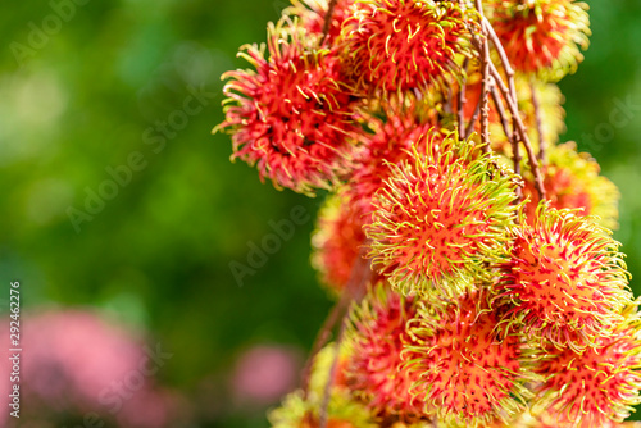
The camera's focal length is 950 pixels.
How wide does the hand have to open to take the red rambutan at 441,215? 5.5 centimetres.
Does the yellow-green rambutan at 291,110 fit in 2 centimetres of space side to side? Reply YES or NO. NO.
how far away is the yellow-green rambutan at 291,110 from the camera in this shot 35.1 centimetres.
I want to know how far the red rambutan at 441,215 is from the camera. 32.7 centimetres.
